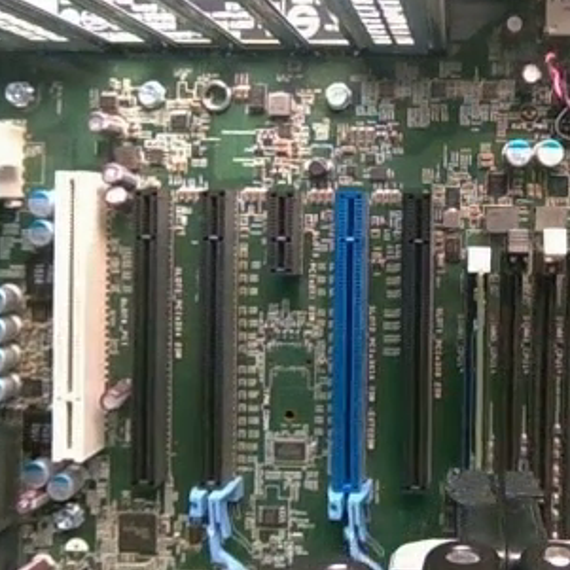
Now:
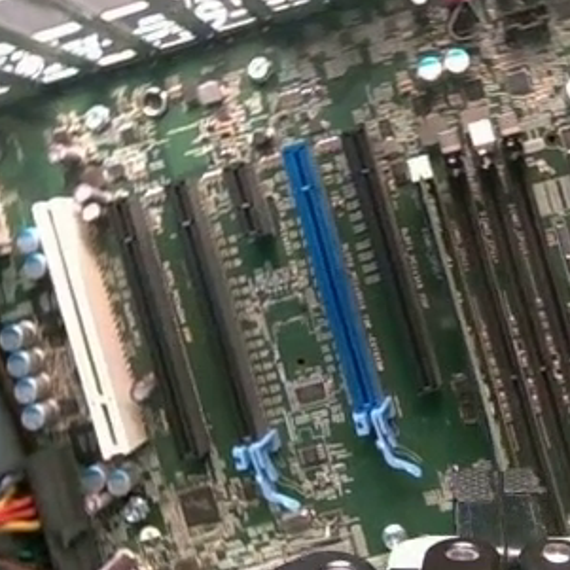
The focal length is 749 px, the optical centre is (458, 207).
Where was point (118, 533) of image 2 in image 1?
[44, 535]
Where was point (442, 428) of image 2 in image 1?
[417, 528]
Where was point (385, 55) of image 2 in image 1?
[474, 121]
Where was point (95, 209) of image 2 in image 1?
[121, 193]
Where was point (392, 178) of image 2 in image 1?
[443, 253]
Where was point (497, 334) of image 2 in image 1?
[503, 448]
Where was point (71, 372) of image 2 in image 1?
[44, 351]
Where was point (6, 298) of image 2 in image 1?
[0, 253]
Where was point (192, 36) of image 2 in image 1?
[277, 40]
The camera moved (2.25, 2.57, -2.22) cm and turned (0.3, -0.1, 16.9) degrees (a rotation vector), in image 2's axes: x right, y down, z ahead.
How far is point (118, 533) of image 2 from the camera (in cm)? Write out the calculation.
Match in image 1: (44, 535)
Lens distortion: too large to triangulate
Depth ~ 25.5 cm
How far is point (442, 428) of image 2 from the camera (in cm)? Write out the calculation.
Match in image 1: (417, 528)
Lens distortion: small
Corrected for the turn = (417, 528) rotated by (-0.3, 0.1, -16.9) degrees = (514, 530)
Parallax in y = 530 - 428 = 102 px
Pixels from centre = 530 - 207 = 323 px
Depth = (focal length * move down - pixels from centre * move ahead) / parallax = (749 * 2.57 - 323 * (-2.22)) / 102 = (1924.93 - (-717.06)) / 102 = 2641.99 / 102 = 25.9 cm
